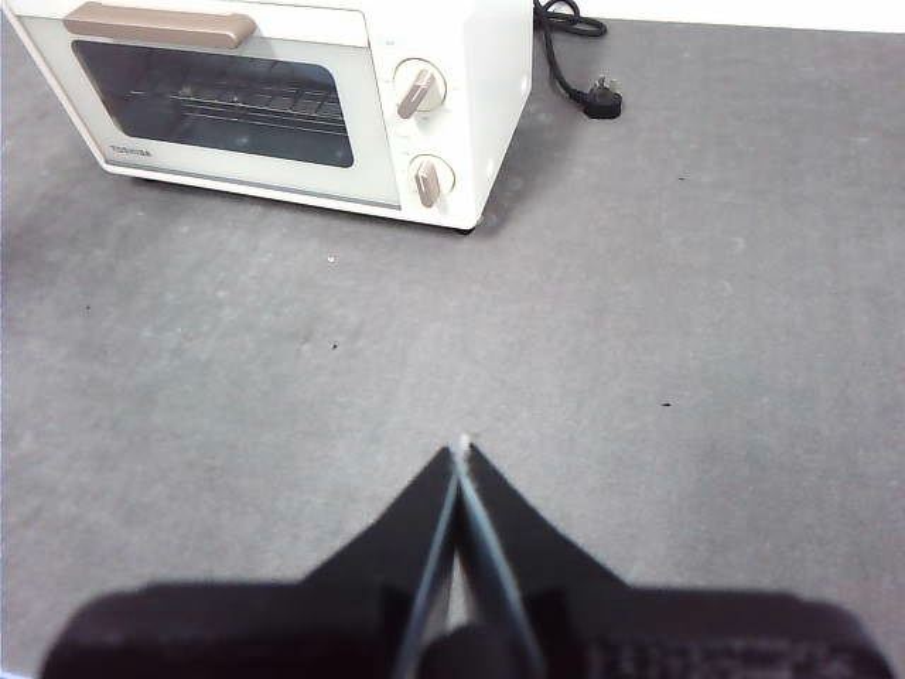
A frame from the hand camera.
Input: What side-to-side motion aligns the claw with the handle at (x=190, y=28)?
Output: 17.5cm left
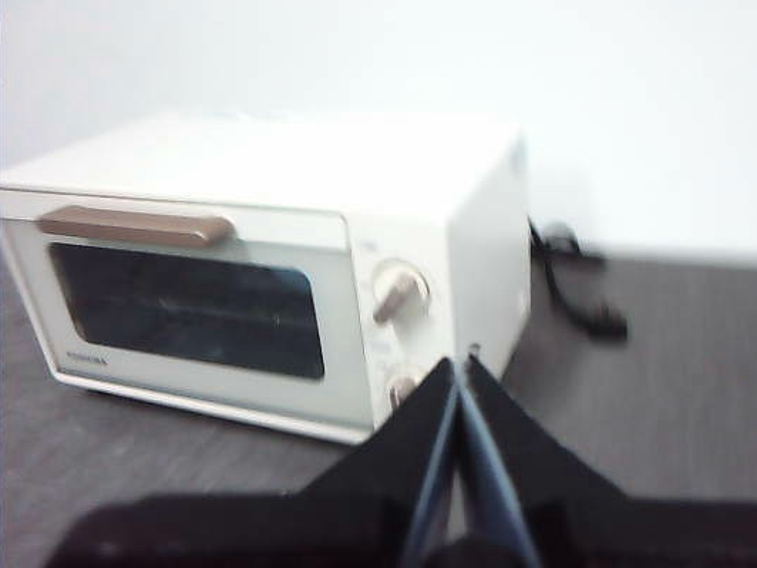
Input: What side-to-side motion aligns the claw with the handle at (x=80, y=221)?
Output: 24.9cm left
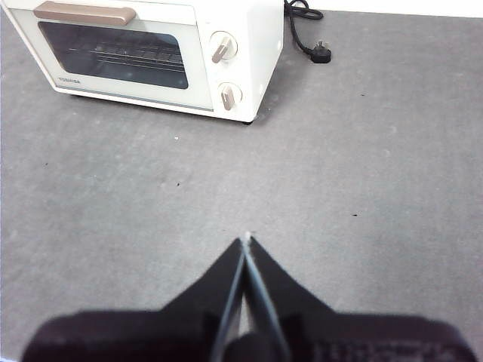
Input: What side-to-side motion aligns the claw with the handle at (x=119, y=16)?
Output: 15.1cm left
